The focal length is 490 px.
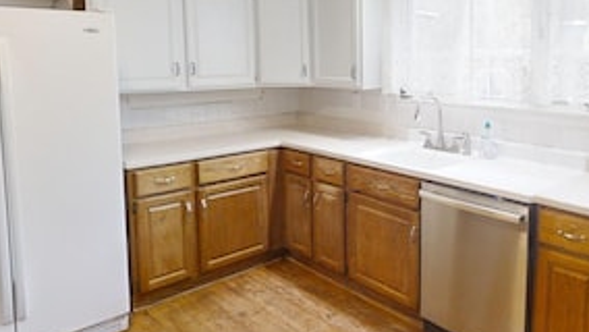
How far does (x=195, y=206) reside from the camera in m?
3.25

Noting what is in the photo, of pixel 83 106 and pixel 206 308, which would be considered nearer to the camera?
pixel 83 106

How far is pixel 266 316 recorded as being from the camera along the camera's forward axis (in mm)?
3036

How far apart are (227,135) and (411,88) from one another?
1.47 metres

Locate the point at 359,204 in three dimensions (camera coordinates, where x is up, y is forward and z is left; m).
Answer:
(-0.22, 2.99, -0.42)

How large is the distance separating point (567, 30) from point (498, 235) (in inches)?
47.0

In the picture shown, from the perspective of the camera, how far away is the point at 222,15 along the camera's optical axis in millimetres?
3532

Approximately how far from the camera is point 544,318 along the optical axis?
2.11m

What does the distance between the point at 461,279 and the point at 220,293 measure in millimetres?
1598

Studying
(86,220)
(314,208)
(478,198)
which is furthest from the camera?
(314,208)

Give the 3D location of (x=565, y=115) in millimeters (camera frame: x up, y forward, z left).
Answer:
(275, 2455, -1483)

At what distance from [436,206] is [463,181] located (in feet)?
0.70

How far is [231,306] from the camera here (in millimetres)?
3185

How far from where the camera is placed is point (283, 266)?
3.68m

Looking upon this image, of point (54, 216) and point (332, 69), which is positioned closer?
point (54, 216)

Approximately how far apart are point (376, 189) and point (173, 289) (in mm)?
1454

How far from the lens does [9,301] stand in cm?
260

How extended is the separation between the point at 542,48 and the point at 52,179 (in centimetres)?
265

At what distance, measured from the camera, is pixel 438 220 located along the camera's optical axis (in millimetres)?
2469

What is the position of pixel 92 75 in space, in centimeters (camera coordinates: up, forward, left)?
(48, 263, 100)

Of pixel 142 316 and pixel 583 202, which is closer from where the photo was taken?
pixel 583 202

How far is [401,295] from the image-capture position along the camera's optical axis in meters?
2.81

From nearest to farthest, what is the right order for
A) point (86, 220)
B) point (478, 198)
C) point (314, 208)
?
point (478, 198), point (86, 220), point (314, 208)
